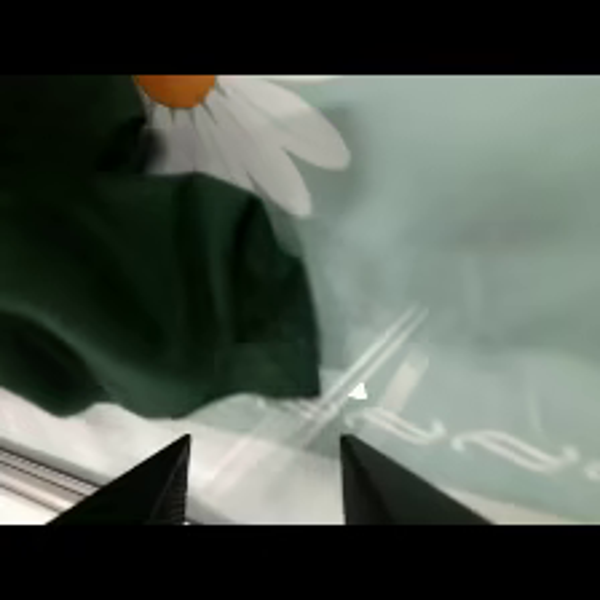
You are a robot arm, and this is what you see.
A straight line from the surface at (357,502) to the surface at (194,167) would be 121 mm long.
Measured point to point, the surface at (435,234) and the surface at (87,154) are 120 mm apart.
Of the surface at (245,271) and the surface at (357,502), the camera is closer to the surface at (357,502).
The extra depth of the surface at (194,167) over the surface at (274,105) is 31 mm.
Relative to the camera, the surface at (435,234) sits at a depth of 171 mm.
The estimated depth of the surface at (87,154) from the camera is 211 mm.
